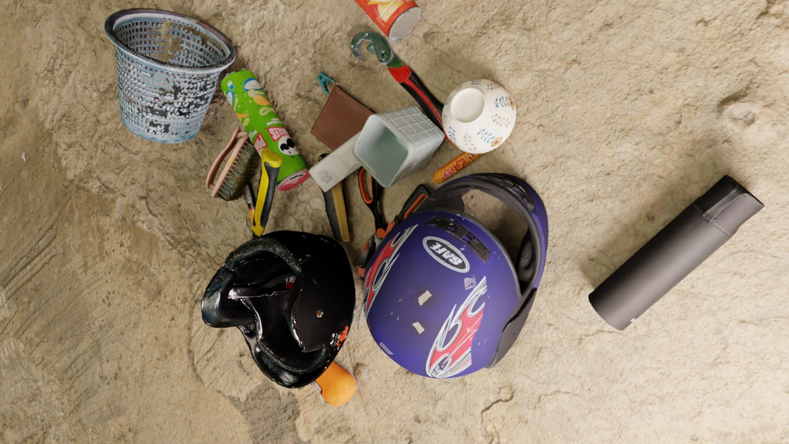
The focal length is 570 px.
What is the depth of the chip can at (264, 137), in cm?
106.7
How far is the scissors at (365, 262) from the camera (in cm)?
95.8
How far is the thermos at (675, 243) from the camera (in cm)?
75.4
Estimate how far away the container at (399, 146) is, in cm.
90.3
